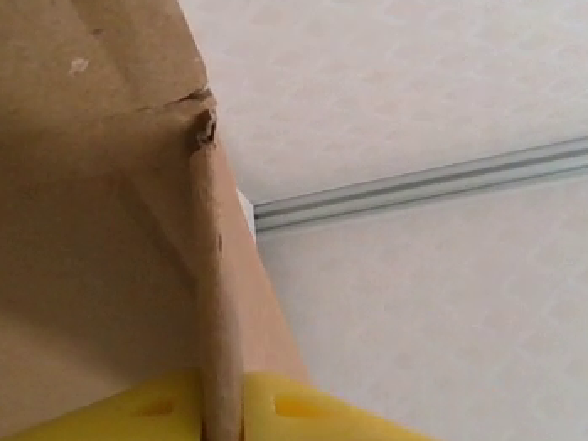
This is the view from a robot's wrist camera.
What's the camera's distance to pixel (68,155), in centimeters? 10.8
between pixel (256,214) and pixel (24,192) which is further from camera pixel (256,214)
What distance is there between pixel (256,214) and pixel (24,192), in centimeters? 78.6
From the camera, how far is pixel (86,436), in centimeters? 7.0
